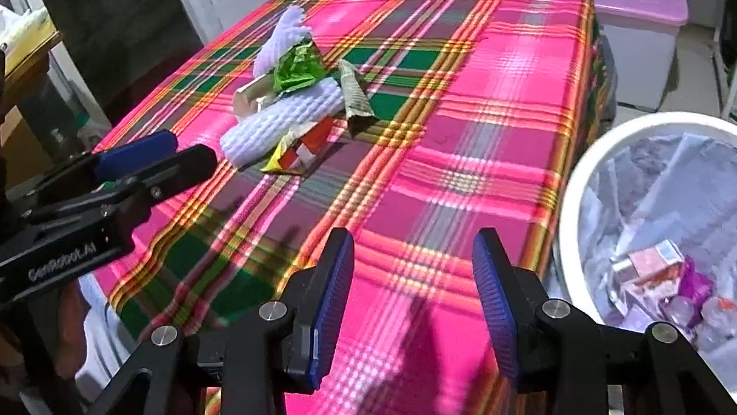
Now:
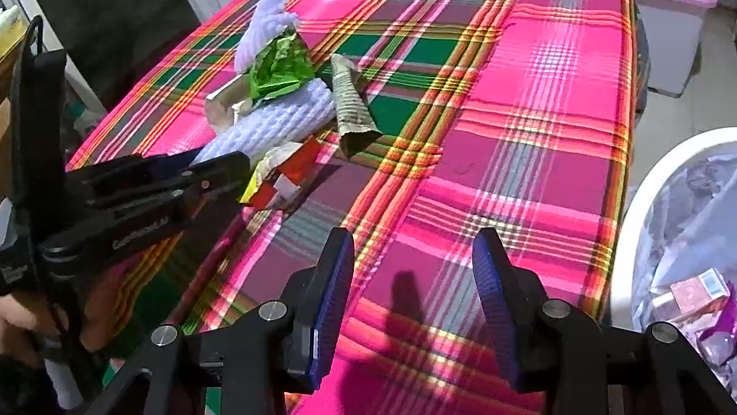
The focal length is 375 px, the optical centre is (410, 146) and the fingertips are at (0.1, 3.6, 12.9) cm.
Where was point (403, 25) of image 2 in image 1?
[396, 40]
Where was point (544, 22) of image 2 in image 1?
[512, 35]
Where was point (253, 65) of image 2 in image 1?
[275, 67]
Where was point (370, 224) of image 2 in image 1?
[370, 180]
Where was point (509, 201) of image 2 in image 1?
[476, 161]
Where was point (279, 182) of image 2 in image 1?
[300, 149]
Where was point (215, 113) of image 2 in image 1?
[241, 104]
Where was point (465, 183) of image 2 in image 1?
[443, 150]
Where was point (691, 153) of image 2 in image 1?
[631, 132]
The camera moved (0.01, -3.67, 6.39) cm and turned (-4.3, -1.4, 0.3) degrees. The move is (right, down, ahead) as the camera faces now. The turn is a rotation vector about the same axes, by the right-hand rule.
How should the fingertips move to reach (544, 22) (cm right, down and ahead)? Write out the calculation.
Same point in image 1: (512, 35)
Lens distortion: too large to triangulate
Depth by eye ≈ 28.5 cm
Right of the camera ≈ 11.2 cm
Down from the camera ≈ -10.3 cm
From the fingertips = (right, down, depth) - fingertips = (11.2, -10.3, 28.5) - (0.1, 3.6, 12.9) = (11.1, -13.9, 15.6) cm
Would closing now pinch that exact spot? no
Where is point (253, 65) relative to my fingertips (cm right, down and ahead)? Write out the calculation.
Same point in image 1: (275, 67)
Lens distortion: too large to triangulate
Depth by eye ≈ 24.6 cm
Right of the camera ≈ -11.2 cm
Down from the camera ≈ -5.8 cm
From the fingertips = (right, down, depth) - fingertips = (-11.2, -5.8, 24.6) - (0.1, 3.6, 12.9) = (-11.3, -9.4, 11.7) cm
Would closing now pinch that exact spot? no
